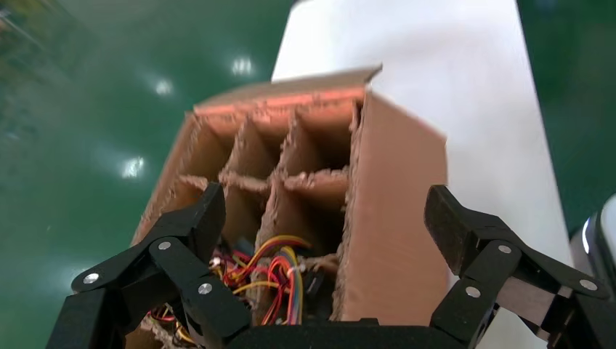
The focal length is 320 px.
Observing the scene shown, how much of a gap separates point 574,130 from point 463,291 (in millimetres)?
1579

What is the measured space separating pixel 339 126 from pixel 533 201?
0.317 m

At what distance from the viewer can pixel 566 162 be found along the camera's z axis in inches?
47.88

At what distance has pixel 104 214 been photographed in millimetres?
1956

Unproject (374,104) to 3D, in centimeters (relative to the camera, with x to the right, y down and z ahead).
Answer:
(7.1, -8.0, 34.0)

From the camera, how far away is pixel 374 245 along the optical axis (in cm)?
26.8

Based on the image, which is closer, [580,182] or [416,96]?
[416,96]

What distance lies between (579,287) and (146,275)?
0.130 metres

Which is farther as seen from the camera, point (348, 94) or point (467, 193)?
point (467, 193)

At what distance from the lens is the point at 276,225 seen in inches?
12.80

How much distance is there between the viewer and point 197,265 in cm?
9.6

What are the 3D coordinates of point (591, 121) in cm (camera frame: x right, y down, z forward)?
(113.5, -23.0, 125.6)

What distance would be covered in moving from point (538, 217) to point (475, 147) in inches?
5.93

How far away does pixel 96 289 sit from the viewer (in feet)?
0.292

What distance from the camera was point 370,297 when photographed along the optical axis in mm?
250

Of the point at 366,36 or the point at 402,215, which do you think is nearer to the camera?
the point at 402,215

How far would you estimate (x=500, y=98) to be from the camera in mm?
570

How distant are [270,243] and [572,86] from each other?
5.336ft

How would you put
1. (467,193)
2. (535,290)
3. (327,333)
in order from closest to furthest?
(327,333), (535,290), (467,193)

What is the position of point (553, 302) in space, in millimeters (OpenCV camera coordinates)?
(75, 38, 96)

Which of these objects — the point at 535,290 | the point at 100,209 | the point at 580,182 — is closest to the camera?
the point at 535,290

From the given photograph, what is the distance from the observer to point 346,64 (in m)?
0.786

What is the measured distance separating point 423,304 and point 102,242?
207.3 cm
